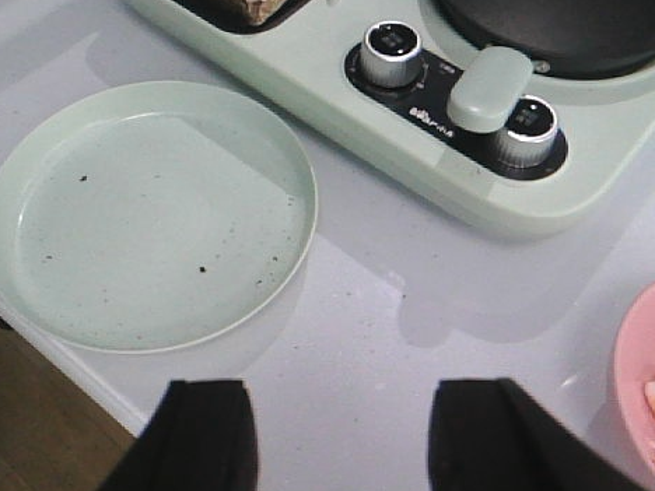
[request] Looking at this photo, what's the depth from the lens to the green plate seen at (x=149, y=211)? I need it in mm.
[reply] About 403 mm.
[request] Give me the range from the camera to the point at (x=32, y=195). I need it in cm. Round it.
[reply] Somewhere near 41 cm.
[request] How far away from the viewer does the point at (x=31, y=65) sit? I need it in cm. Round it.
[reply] Its depth is about 47 cm.
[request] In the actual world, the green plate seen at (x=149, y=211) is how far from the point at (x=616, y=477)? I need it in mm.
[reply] It's about 353 mm.
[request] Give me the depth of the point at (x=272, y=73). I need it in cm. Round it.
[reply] Approximately 40 cm.
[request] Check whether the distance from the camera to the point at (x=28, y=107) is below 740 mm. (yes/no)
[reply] yes
